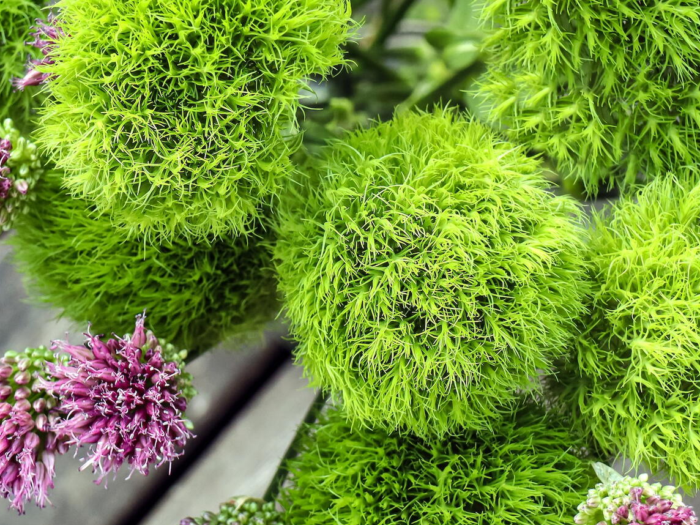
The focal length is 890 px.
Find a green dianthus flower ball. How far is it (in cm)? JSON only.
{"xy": [428, 272], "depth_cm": 17.8}
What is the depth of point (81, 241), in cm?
20.9
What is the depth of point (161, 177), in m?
0.179
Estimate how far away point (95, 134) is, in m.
0.179
